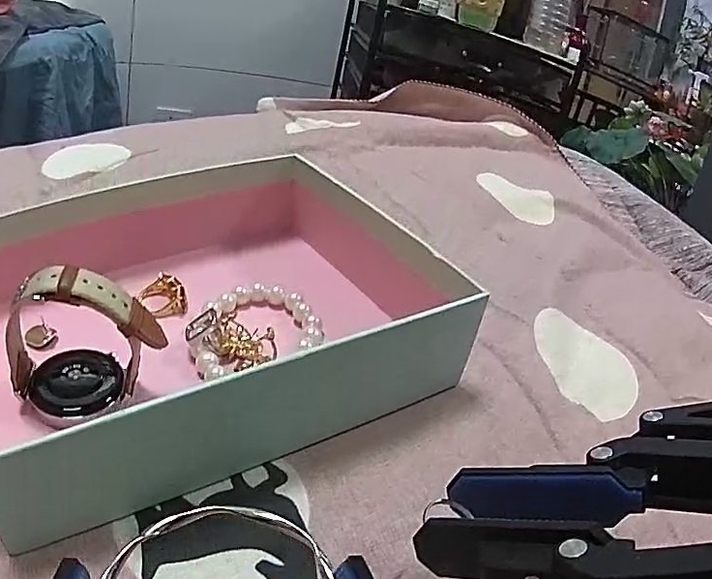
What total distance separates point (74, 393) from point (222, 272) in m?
0.116

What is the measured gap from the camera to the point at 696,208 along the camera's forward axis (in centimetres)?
172.1

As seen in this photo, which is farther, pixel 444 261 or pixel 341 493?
pixel 444 261

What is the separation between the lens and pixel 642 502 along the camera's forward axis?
145 mm

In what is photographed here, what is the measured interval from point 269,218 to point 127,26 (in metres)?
1.190

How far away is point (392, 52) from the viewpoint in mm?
895

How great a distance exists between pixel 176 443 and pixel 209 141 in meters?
0.336

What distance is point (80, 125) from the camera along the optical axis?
92.7 centimetres

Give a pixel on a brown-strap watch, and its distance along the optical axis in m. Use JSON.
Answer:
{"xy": [72, 363], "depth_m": 0.219}

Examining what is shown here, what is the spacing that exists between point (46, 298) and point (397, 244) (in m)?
0.156

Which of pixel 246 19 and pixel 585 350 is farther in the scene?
pixel 246 19

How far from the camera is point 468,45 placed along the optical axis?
0.897 metres

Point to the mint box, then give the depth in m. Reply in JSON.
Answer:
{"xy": [212, 411], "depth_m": 0.176}

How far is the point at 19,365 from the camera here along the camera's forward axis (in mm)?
203

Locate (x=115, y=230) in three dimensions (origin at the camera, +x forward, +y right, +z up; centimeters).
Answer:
(28.2, -11.8, 3.3)

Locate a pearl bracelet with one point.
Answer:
[289, 305]

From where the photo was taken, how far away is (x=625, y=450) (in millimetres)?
158

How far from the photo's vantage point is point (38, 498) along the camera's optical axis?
0.148 meters

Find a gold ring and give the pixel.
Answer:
(163, 295)

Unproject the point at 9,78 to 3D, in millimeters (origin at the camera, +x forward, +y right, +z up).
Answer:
(718, -467, 331)

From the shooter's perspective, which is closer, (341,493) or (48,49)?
(341,493)
